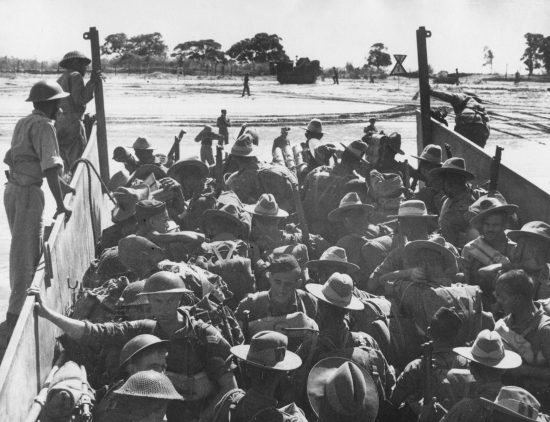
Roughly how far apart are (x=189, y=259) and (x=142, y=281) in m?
1.46

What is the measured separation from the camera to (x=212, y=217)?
7.71 meters

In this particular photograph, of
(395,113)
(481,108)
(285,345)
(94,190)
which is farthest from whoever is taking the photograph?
(395,113)

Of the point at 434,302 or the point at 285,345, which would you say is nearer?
the point at 285,345

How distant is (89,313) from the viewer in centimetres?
599

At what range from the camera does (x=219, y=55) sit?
77.2 meters

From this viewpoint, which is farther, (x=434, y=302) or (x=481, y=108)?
(x=481, y=108)

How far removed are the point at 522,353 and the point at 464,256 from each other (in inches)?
82.2

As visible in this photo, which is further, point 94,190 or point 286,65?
point 286,65

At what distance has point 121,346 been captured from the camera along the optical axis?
16.6ft

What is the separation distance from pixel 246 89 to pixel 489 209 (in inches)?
1241

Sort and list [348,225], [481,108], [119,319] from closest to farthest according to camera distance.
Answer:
[119,319] < [348,225] < [481,108]

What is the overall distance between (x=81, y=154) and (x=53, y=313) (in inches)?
240

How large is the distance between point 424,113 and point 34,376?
9.36 m

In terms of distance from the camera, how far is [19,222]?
687cm

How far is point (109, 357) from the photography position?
5.18 meters

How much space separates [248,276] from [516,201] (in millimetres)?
3994

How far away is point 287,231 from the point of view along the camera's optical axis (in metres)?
8.66

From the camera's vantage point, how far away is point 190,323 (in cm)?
511

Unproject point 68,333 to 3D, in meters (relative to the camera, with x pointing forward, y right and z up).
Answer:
(4.86, -1.38, -0.82)

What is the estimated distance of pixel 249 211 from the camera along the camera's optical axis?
764 centimetres

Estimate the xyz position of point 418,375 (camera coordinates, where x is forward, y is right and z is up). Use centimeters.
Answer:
(497, 98, -112)

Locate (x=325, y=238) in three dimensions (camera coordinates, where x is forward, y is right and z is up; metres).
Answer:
(9.02, 0.63, -0.34)
